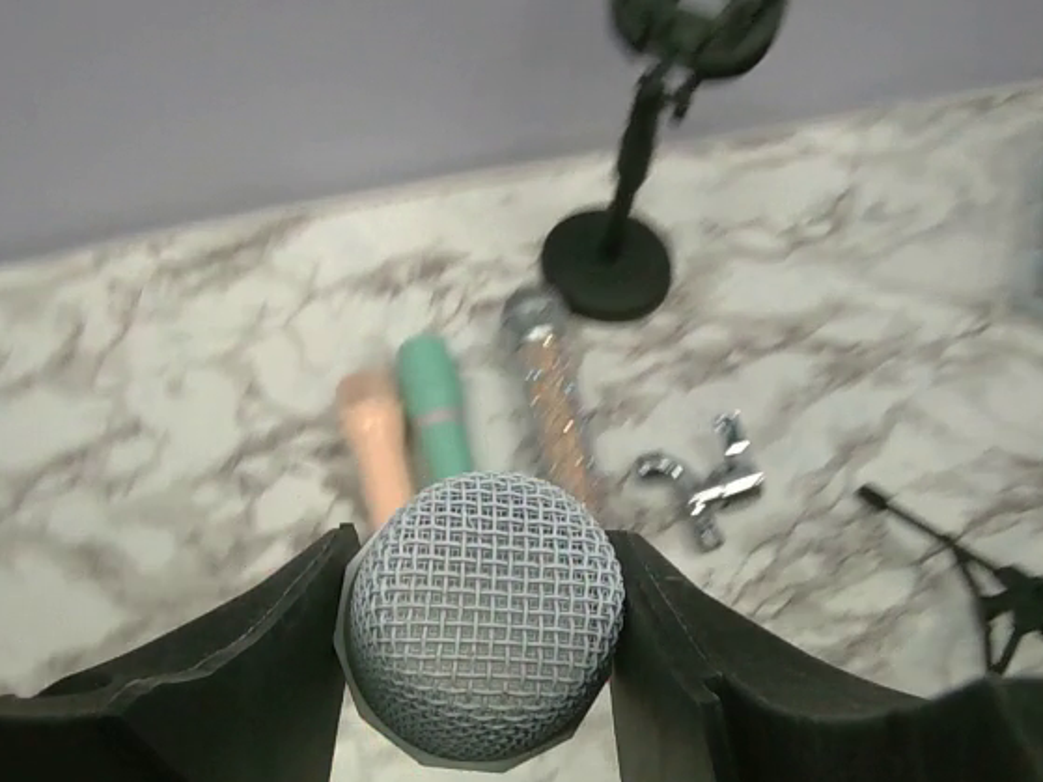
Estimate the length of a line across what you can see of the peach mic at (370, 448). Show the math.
True size: about 3.7 cm
Endpoints: (351, 454), (403, 439)
Size in the image = sqrt((403 - 351)^2 + (454 - 439)^2) = 54 px
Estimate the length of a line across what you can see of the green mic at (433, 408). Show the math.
True size: about 4.4 cm
Endpoints: (405, 414), (466, 402)
Size in the image = sqrt((466 - 405)^2 + (414 - 402)^2) = 62 px
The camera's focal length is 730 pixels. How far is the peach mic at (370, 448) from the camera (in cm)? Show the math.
Depth = focal length * true size / size in the image = 730 * 3.7 / 54 = 50.0 cm
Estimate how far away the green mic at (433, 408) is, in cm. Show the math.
Depth = focal length * true size / size in the image = 730 * 4.4 / 62 = 51.8 cm
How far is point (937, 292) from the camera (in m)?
0.614
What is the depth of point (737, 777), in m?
0.065
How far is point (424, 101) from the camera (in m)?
0.559
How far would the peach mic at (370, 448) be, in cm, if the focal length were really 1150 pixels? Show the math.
Depth = focal length * true size / size in the image = 1150 * 3.7 / 54 = 78.8 cm
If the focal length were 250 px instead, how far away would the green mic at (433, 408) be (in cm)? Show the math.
Depth = focal length * true size / size in the image = 250 * 4.4 / 62 = 17.7 cm
